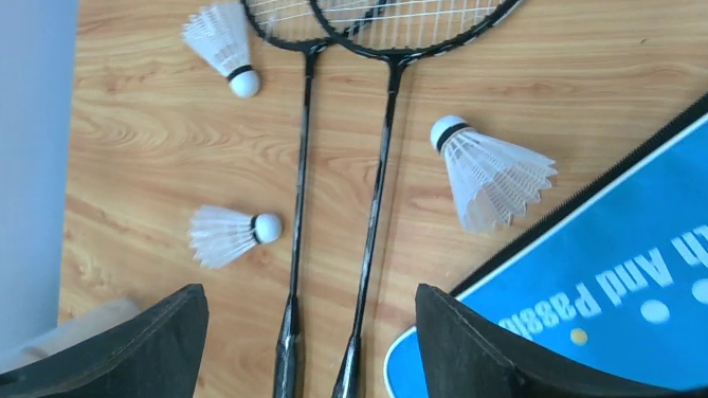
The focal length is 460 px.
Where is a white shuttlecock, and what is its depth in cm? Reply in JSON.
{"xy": [497, 170], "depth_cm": 26.1}
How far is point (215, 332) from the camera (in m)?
0.486
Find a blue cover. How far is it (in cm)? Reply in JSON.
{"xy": [628, 291], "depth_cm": 24.2}
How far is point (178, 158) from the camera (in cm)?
51.1
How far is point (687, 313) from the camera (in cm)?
22.8
